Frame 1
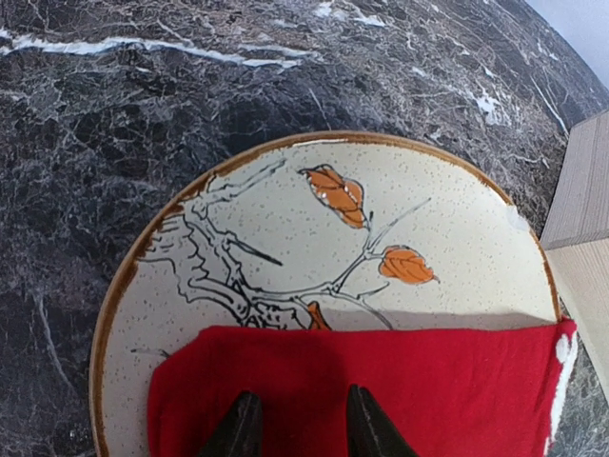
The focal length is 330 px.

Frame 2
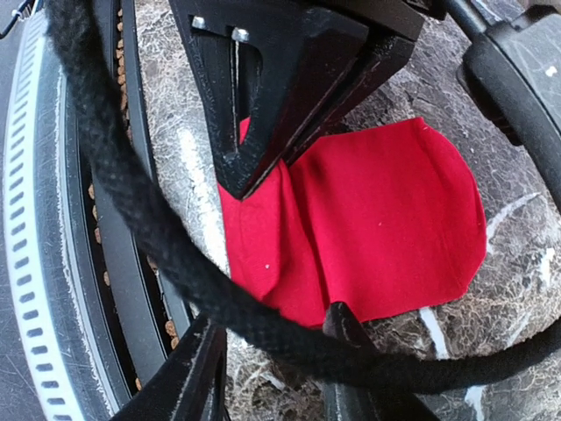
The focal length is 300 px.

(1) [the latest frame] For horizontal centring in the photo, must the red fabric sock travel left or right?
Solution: left
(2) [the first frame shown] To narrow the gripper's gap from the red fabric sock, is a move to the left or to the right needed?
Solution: right
